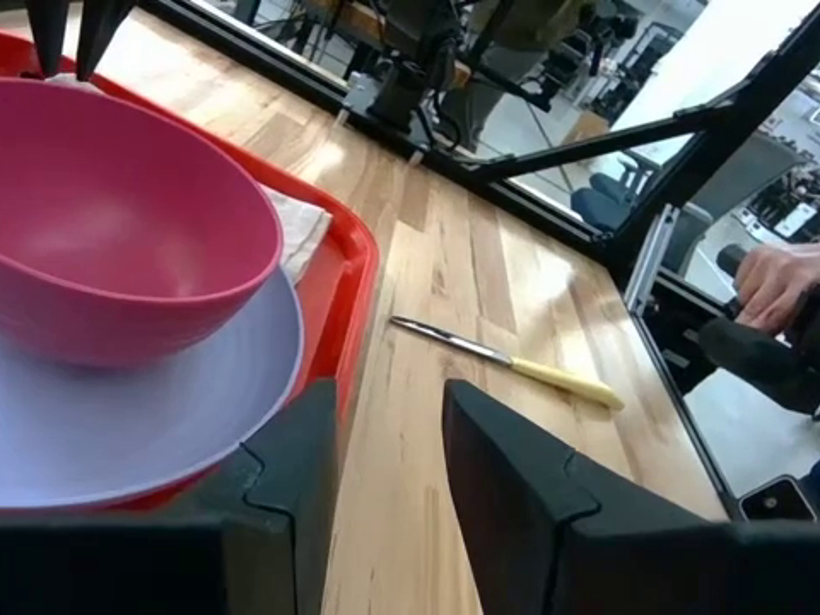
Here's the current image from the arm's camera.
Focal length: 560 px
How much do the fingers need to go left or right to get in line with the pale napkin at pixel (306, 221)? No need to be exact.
4 cm left
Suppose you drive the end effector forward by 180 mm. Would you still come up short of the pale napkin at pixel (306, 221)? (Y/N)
Y
